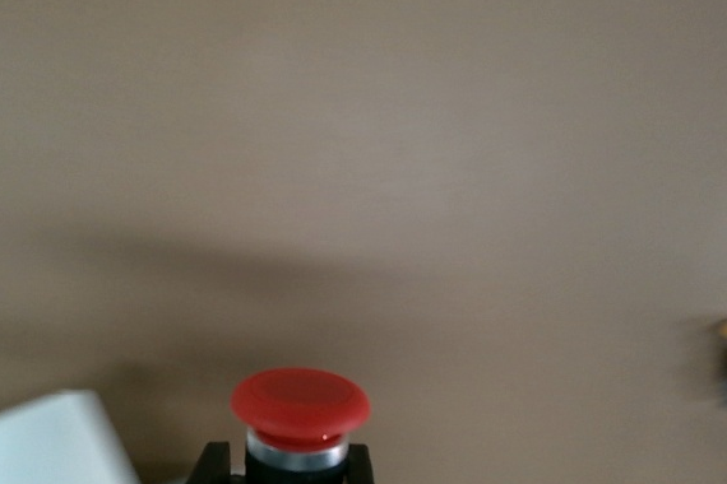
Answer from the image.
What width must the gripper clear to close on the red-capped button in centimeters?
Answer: 3.9 centimeters
